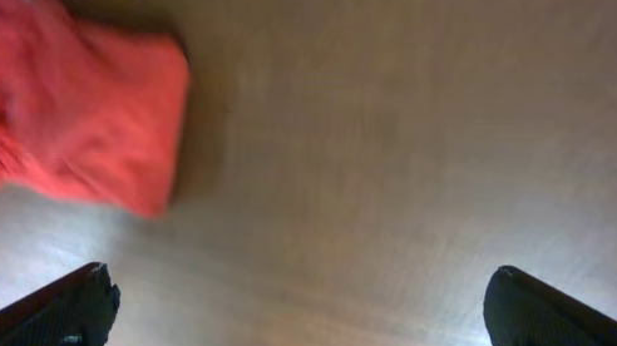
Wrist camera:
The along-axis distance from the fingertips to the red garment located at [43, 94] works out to 17.9 centimetres.
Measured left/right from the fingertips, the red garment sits 16.9 centimetres left.
